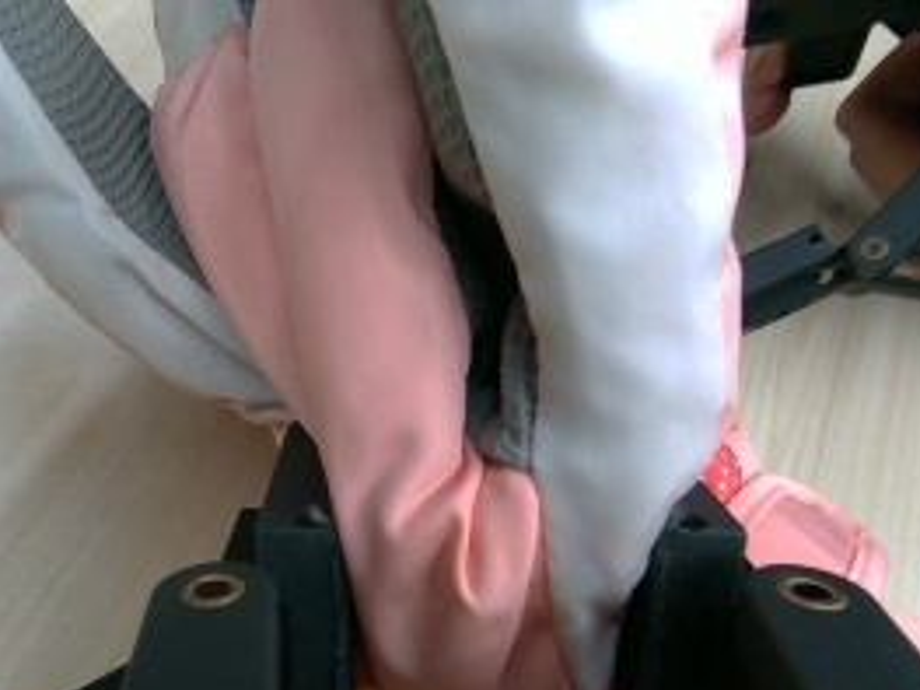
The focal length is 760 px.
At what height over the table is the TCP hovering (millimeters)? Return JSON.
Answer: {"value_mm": 52}
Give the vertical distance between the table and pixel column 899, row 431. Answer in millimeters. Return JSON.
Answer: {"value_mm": 0}
